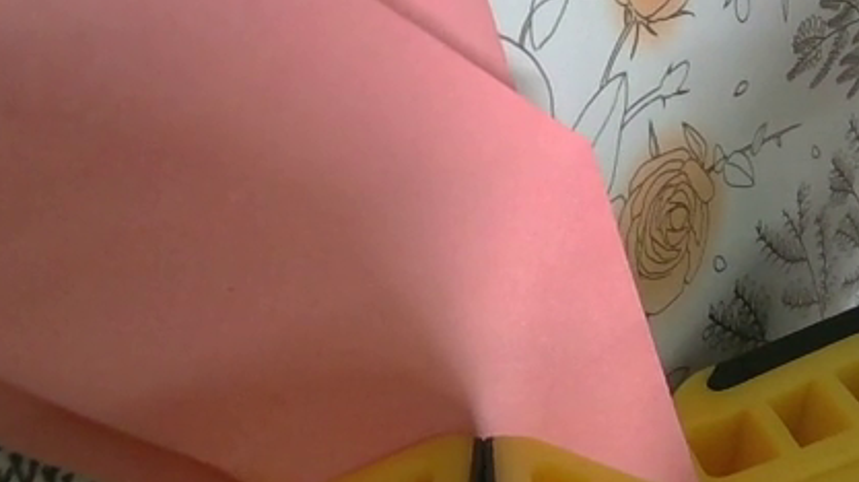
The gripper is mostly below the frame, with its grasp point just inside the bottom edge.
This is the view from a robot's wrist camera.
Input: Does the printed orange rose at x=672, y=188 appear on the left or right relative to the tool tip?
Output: Should be right.
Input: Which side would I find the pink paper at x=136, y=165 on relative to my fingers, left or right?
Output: left
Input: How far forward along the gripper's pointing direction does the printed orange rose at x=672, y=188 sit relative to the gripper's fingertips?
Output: Roughly 40 millimetres ahead of the tips.
